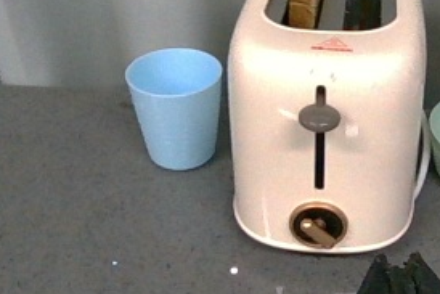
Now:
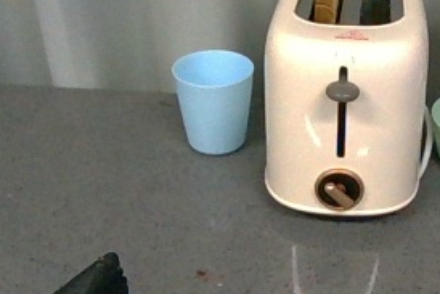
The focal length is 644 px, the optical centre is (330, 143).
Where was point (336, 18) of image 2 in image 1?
[315, 17]
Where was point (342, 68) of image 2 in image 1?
[320, 87]
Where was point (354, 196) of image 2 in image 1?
[335, 233]
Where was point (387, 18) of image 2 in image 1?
[377, 18]
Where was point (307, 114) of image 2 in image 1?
[279, 139]
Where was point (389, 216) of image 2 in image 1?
[377, 251]
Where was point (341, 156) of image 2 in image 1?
[319, 188]
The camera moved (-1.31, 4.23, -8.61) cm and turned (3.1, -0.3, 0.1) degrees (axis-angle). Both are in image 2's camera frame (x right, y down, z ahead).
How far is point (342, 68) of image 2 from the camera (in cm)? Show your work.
In image 1: (320, 87)
Lens distortion: small
Without the rotation = (320, 87) rotated by (-3.1, 0.3, -0.1) degrees = (323, 122)
Disparity in y = 122 - 68 = 54 px
Pixels from centre = 122 - 143 = -21 px
Depth = (focal length * move down - pixels from centre * move ahead) / disparity = (644 * 4.23 - (-21) * (-8.61)) / 54 = (2724.12 - 180.81) / 54 = 2543.31 / 54 = 47.1 cm
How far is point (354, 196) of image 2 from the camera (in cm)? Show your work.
In image 1: (335, 233)
Lens distortion: small
Without the rotation = (335, 233) rotated by (-3.1, 0.3, -0.1) degrees = (339, 269)
Disparity in y = 269 - 196 = 73 px
Pixels from centre = 269 - 143 = 126 px
Depth = (focal length * move down - pixels from centre * move ahead) / disparity = (644 * 4.23 - 126 * (-8.61)) / 73 = (2724.12 - (-1084.86)) / 73 = 3808.98 / 73 = 52.2 cm
